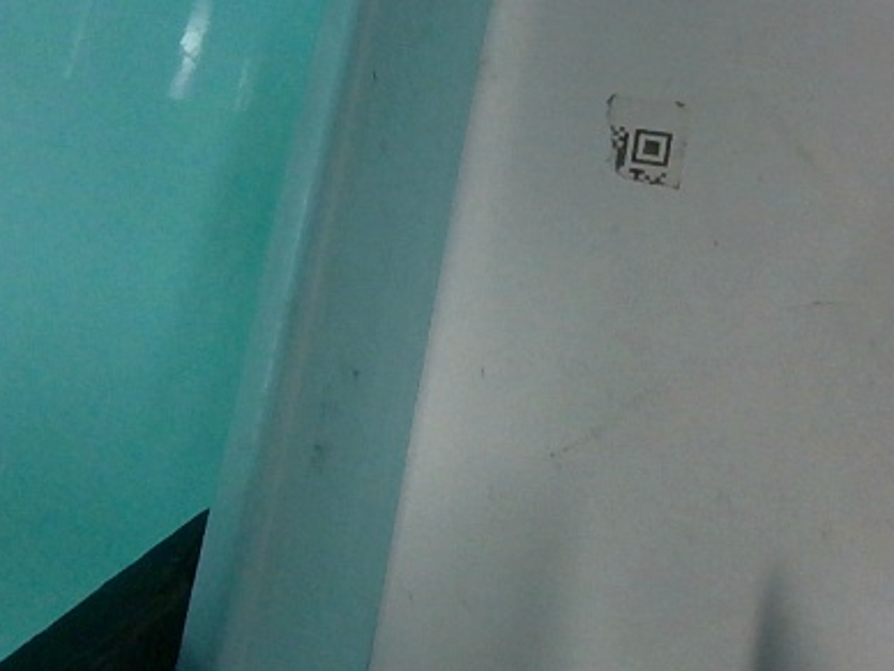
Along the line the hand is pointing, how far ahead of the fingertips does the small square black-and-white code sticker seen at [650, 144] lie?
10.6 centimeters
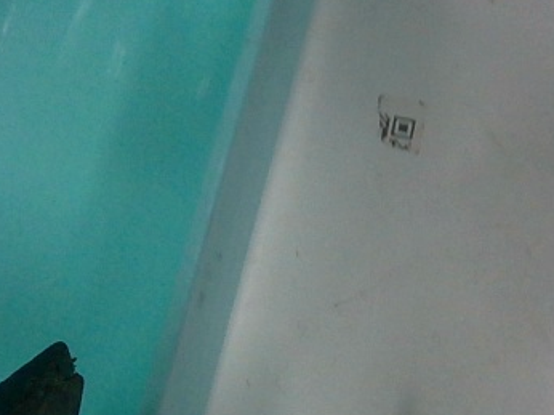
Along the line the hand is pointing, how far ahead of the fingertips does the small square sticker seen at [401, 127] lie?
13.5 centimeters
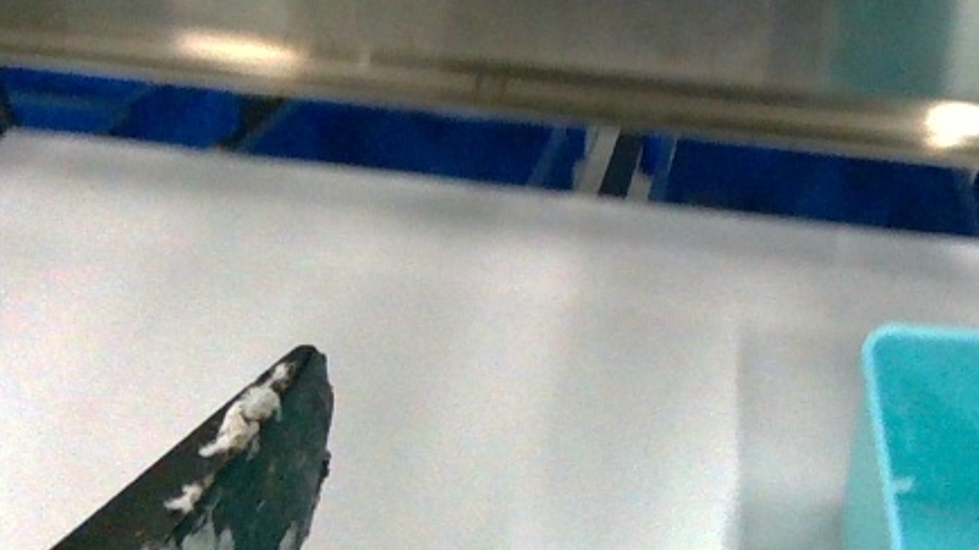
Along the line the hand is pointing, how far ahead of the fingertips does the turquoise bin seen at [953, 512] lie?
16.8 centimeters
